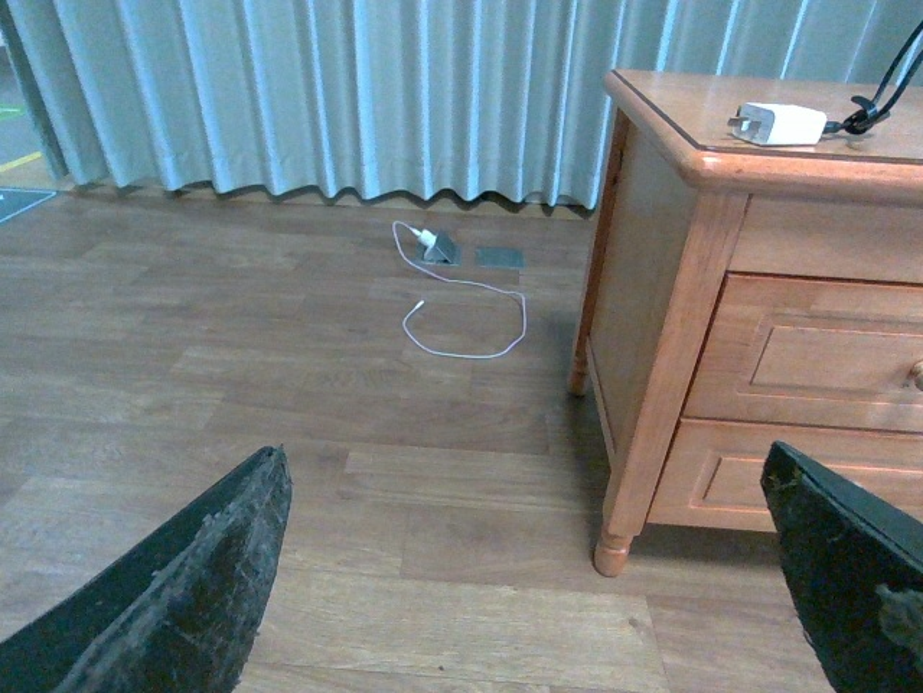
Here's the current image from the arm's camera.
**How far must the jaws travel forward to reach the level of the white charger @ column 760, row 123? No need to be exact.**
~34 centimetres.

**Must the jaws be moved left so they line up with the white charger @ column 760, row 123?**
No.

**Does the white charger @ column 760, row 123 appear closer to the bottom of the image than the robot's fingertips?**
No.

